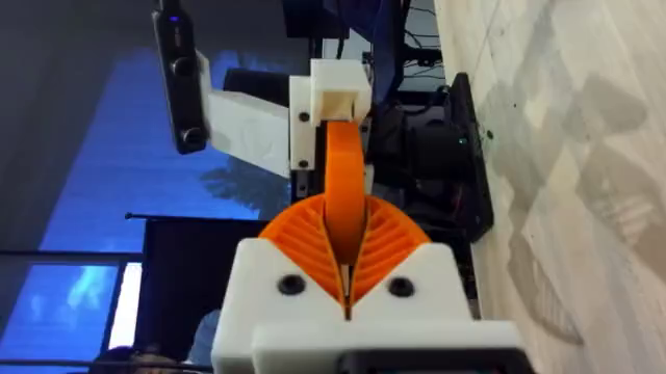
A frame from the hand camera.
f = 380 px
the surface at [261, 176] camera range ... 233 cm.
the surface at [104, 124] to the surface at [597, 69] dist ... 267 cm.
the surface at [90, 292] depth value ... 208 cm.
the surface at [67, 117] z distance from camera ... 235 cm.
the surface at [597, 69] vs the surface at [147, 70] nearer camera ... The surface at [597, 69].
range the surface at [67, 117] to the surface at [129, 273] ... 107 cm.
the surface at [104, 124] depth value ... 235 cm.
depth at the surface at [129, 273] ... 211 cm.
